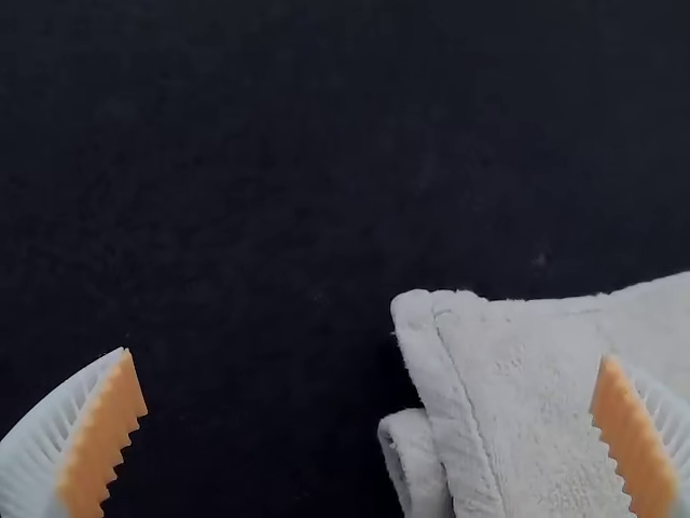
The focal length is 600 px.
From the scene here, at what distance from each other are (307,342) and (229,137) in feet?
0.322

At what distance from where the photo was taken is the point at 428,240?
23.0 centimetres

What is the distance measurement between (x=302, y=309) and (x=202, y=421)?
0.178 feet

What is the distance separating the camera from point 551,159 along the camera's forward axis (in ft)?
0.851

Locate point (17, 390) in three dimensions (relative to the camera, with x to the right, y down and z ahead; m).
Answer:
(-0.131, 0.045, 0.179)

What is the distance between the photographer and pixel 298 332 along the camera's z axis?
206mm

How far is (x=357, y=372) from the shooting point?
20.1cm

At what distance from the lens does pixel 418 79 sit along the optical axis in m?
0.273

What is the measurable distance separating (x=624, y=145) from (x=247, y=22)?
20.6cm

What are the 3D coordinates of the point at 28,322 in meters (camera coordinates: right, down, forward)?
(-0.132, 0.020, 0.192)

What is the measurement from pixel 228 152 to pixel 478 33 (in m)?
0.155

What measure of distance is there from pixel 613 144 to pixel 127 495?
26.6 centimetres

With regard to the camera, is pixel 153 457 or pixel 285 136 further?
pixel 285 136

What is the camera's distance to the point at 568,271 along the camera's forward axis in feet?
0.757

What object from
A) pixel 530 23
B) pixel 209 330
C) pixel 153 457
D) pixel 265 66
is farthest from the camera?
pixel 530 23

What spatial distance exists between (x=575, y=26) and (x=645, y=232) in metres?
0.152

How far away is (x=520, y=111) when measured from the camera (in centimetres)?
27.2

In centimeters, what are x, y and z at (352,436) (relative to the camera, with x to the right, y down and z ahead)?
(-0.7, 5.5, 19.0)

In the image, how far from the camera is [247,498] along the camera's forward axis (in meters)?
0.176

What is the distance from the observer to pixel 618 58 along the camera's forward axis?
31.0 centimetres

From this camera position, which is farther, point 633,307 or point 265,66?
point 265,66

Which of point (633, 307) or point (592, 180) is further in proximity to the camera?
point (592, 180)

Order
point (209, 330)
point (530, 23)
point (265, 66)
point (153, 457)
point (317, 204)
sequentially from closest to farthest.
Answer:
point (153, 457) < point (209, 330) < point (317, 204) < point (265, 66) < point (530, 23)
